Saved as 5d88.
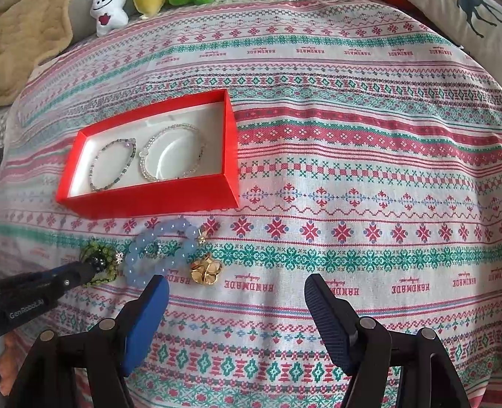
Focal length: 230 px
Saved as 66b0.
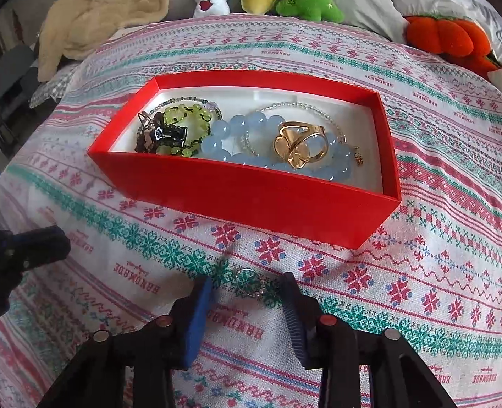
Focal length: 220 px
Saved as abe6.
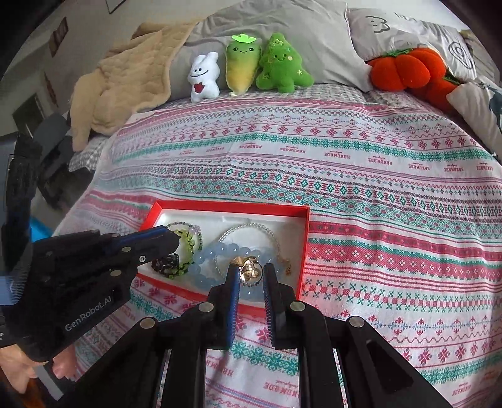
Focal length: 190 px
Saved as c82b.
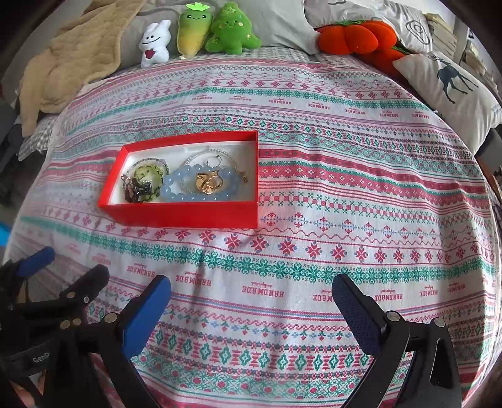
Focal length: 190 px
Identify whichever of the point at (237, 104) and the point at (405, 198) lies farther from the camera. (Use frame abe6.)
point at (237, 104)

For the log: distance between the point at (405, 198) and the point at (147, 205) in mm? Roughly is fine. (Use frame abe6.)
387

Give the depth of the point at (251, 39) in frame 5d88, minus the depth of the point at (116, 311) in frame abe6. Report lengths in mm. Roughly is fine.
90

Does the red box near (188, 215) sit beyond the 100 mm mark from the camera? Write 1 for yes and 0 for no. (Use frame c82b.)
1

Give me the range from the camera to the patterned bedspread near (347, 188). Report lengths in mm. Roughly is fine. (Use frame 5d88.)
194

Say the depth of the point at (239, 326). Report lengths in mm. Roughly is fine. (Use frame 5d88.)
159

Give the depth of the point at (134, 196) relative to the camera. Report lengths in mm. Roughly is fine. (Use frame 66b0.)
151

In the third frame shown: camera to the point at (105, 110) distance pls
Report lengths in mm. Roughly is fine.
638

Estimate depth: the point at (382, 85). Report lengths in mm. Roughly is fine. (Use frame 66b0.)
216

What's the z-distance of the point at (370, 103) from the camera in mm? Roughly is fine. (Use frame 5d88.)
231

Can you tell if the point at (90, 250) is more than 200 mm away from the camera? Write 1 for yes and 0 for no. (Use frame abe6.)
0

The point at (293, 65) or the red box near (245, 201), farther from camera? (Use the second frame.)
point at (293, 65)

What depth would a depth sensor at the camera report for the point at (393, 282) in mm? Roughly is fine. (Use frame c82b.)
168

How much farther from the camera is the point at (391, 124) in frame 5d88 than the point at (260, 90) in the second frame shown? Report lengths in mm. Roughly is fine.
70

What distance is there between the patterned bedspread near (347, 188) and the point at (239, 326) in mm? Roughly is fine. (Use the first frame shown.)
149

